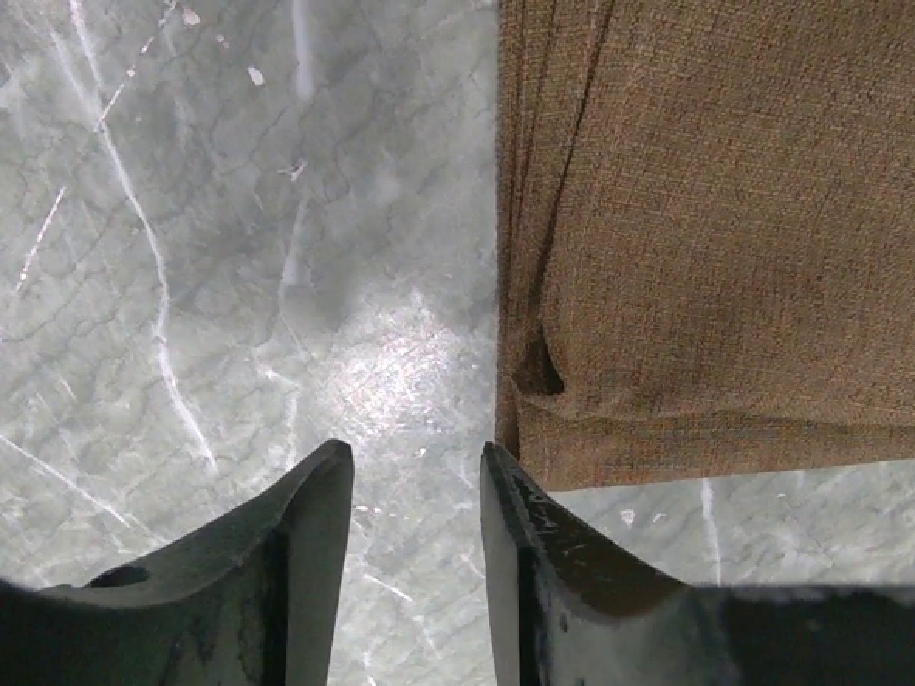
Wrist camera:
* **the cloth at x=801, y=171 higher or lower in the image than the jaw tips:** higher
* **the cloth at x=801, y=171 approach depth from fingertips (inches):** 2.3
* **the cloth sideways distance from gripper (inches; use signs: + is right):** 3.6
